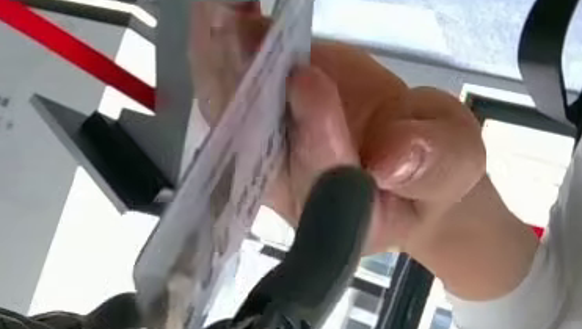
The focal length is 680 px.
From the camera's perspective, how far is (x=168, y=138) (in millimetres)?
1208

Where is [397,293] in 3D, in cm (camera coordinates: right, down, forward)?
(51.1, 63.3, 334.5)

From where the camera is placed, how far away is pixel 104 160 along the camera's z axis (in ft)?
3.672

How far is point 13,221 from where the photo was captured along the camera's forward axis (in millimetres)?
2927

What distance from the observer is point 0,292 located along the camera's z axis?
286.3 cm

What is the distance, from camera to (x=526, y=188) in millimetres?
3437

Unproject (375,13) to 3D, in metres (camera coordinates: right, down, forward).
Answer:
(0.352, -0.643, 2.949)

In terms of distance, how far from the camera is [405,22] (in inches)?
116.66

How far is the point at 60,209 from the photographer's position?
2886 millimetres

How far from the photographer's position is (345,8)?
118.55 inches

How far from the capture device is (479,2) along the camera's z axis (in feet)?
8.369

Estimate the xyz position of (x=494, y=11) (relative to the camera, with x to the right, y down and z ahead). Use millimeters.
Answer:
(745, -564, 2601)

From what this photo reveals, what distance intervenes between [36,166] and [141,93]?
1958 millimetres
